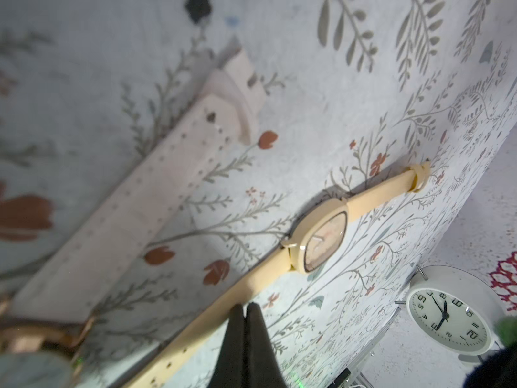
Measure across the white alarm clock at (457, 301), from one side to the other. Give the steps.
True span ≈ 12.3 cm
Edge pixels: (438, 342), (471, 274)
Span in pixels = √((471 - 438)² + (342 - 274)²) = 76 px
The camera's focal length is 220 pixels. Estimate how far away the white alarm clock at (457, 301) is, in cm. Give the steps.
Distance from the camera = focal length × true span / span in pixels = 220 × 12.3 / 76 = 35.6 cm
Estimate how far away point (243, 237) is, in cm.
7.9
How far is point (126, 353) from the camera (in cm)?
7.3
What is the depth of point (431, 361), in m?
0.50
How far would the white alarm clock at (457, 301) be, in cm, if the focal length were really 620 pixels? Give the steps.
Distance from the camera = focal length × true span / span in pixels = 620 × 12.3 / 76 = 100.3 cm
